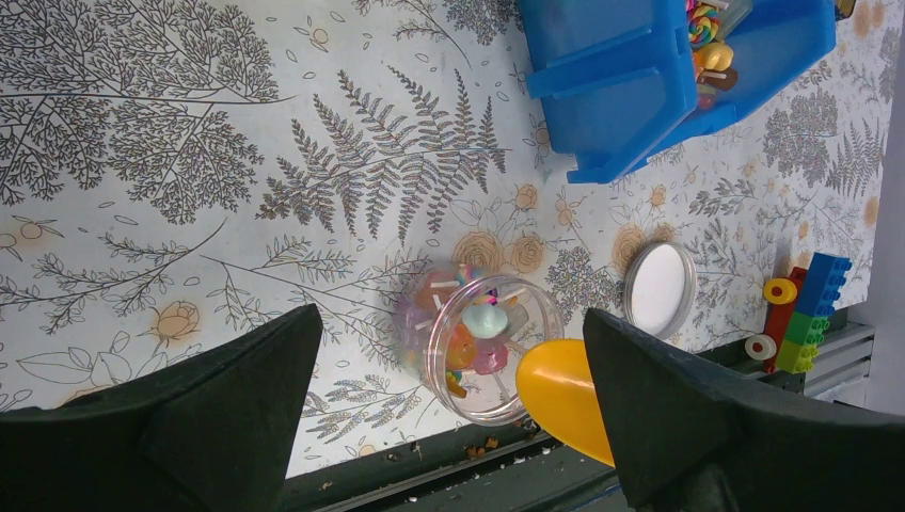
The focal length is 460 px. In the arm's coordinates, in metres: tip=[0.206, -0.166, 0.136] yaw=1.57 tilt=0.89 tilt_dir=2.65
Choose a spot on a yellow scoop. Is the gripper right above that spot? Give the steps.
Yellow scoop: pixel (554, 383)
Where the gripper would land: (336, 271)
Gap right in the image ≈ 0.092 m
Gap up in the image ≈ -0.057 m
Image right, in the arm's axes = (cos(yaw), sin(yaw)) = (cos(1.57), sin(1.57)) = (0.001, 1.000)
Image up, in the arm's axes = (-sin(yaw), cos(yaw)) = (-1.000, 0.001)
Move = gap right · image right + gap up · image up = 0.092 · (0.001, 1.000) + (-0.057) · (-1.000, 0.001) = (0.057, 0.092) m
Target = tip + move = (0.206, -0.166) + (0.057, 0.092) = (0.263, -0.074) m
Length of the move = √(0.057² + 0.092²) = 0.108 m
Lined up (within 0.02 m)? 0.108 ≥ 0.02, so no
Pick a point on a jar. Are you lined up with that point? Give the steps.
Jar: pixel (476, 315)
Where the gripper would land: (336, 271)
Gap right in the image ≈ 0.058 m
Gap up in the image ≈ -0.021 m
Image right, in the arm's axes = (cos(yaw), sin(yaw)) = (cos(1.57), sin(1.57)) = (0.001, 1.000)
Image up, in the arm's axes = (-sin(yaw), cos(yaw)) = (-1.000, 0.001)
Move = gap right · image right + gap up · image up = 0.058 · (0.001, 1.000) + (-0.021) · (-1.000, 0.001) = (0.021, 0.058) m
Target = tip + move = (0.206, -0.166) + (0.021, 0.058) = (0.227, -0.108) m
Length of the move = √(0.021² + 0.058²) = 0.062 m
Lined up (within 0.02 m)? 0.062 ≥ 0.02, so no
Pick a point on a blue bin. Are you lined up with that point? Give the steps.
Blue bin: pixel (610, 80)
Where the gripper would land: (336, 271)
Gap right in the image ≈ 0.124 m
Gap up in the image ≈ 0.102 m
Image right, in the arm's axes = (cos(yaw), sin(yaw)) = (cos(1.57), sin(1.57)) = (0.001, 1.000)
Image up, in the arm's axes = (-sin(yaw), cos(yaw)) = (-1.000, 0.001)
Move = gap right · image right + gap up · image up = 0.124 · (0.001, 1.000) + 0.102 · (-1.000, 0.001) = (-0.102, 0.124) m
Target = tip + move = (0.206, -0.166) + (-0.102, 0.124) = (0.104, -0.042) m
Length of the move = √((-0.102)² + 0.124²) = 0.161 m
Lined up (within 0.02 m)? 0.161 ≥ 0.02, so no
